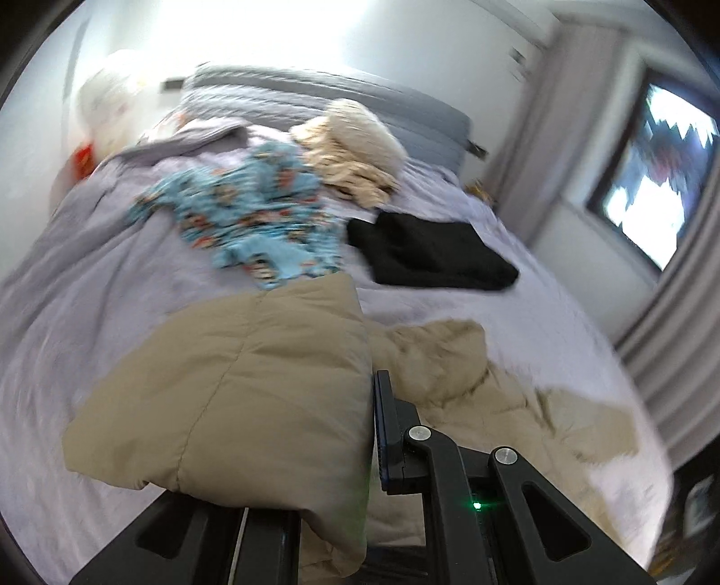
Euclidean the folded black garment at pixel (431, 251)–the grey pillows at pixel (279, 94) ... 1.104 metres
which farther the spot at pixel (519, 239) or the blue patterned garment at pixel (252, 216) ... The spot at pixel (519, 239)
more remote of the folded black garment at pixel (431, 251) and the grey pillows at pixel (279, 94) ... The grey pillows
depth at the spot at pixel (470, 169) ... 1.760 metres
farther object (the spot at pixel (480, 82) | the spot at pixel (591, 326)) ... The spot at pixel (480, 82)
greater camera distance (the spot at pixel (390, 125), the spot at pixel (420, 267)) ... The spot at pixel (390, 125)
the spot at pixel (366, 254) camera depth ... 0.581 metres
